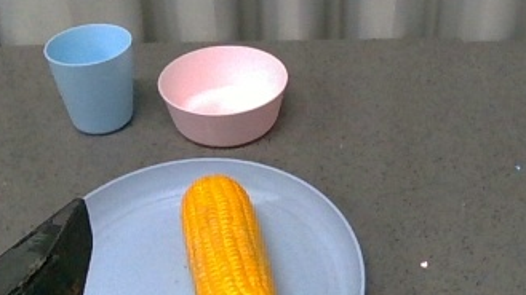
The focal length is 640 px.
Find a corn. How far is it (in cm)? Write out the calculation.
Location: (232, 279)
Edge pixels: (195, 294), (273, 275)
Size in pixels = sqrt((273 - 195)^2 + (294 - 275)^2) = 80 px
Actual size ≈ 4.8 cm
Depth = focal length * actual size / size in pixels = 640 * 4.8 / 80 = 38.4 cm
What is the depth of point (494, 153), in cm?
55.4
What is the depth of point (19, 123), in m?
0.606
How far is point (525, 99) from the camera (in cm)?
62.9
